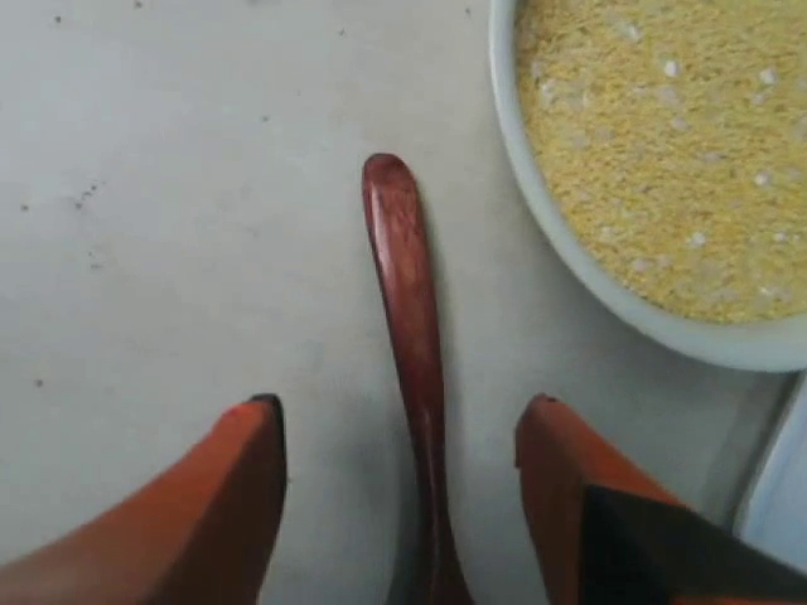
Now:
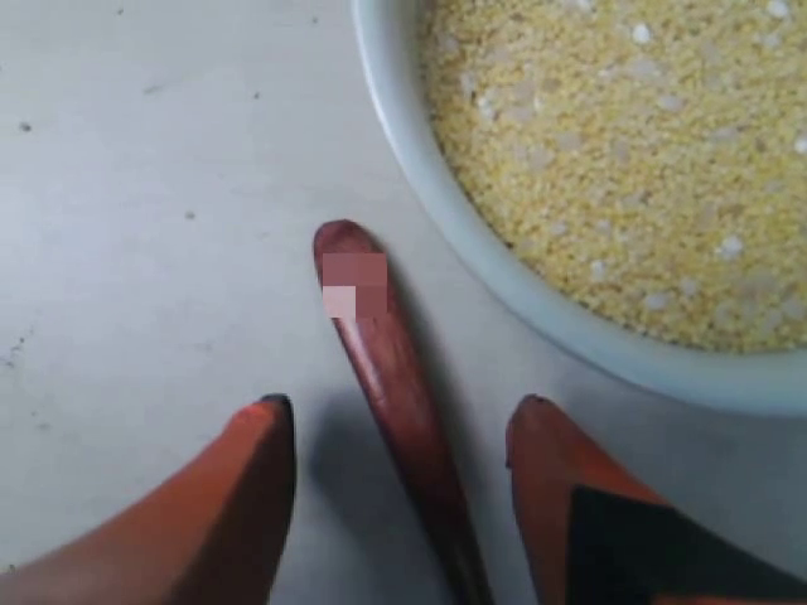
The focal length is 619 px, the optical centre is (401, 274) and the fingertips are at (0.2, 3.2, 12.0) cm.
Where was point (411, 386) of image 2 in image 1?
[422, 302]
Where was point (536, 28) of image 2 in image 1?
[595, 42]
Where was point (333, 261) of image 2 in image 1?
[380, 190]
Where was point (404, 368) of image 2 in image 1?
[420, 286]
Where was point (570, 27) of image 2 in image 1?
[620, 48]
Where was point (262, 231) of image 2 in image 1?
[321, 146]
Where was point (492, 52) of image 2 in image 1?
[558, 51]
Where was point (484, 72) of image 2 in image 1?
[549, 65]
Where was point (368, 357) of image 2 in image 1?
[393, 271]
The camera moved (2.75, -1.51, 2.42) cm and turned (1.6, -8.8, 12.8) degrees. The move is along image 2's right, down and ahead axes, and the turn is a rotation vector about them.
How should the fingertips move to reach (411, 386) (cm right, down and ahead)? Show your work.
Match in image 1: (422, 302)
Lens distortion: small
Corrected for the turn = (422, 302) rotated by (-1.6, 8.8, -12.8) degrees = (526, 304)
Parallax in x = 526 - 411 = 115 px
Pixels from centre = 526 - 401 = 125 px
Depth = (focal length · move right - pixels from centre · move ahead) / parallax = (619 · 2.75 - 125 · 2.42) / 115 = (1702.25 - 302.5) / 115 = 1399.75 / 115 = 12.2 cm
Right of the camera = (x - centre x) · depth / focal length = (411 - 401) · 12.2 / 619 = 0.2 cm
Down from the camera = (y - centre y) · depth / focal length = (386 - 274) · 12.2 / 619 = 2.2 cm
From the fingertips = (right, down, depth) - fingertips = (0.2, 2.2, 12.2) - (0.2, 3.2, 12.0) = (0.0, -1.0, 0.2) cm
Between the fingers? maybe
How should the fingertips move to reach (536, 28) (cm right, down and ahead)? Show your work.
Match in image 1: (595, 42)
Lens distortion: small
Corrected for the turn = (595, 42) rotated by (-1.6, 8.8, -12.8) degrees = (643, 0)
Parallax in x = 643 - 536 = 107 px
Pixels from centre = 643 - 401 = 242 px
Depth = (focal length · move right - pixels from centre · move ahead) / parallax = (619 · 2.75 - 242 · 2.42) / 107 = (1702.25 - 585.64) / 107 = 1116.61 / 107 = 10.4 cm
Right of the camera = (x - centre x) · depth / focal length = (536 - 401) · 10.4 / 619 = 2.3 cm
Down from the camera = (y - centre y) · depth / focal length = (28 - 274) · 10.4 / 619 = -4.1 cm
From the fingertips = (right, down, depth) - fingertips = (2.3, -4.1, 10.4) - (0.2, 3.2, 12.0) = (2.1, -7.3, -1.6) cm
Between the fingers? no
